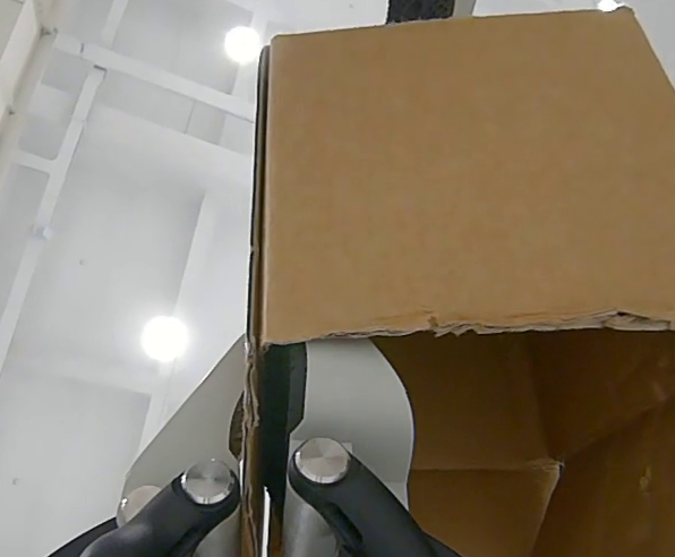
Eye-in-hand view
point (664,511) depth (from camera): 12 centimetres.
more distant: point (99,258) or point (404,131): Point (99,258).
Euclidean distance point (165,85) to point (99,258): 127 centimetres.
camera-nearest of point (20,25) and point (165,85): Point (20,25).
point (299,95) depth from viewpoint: 12 centimetres.
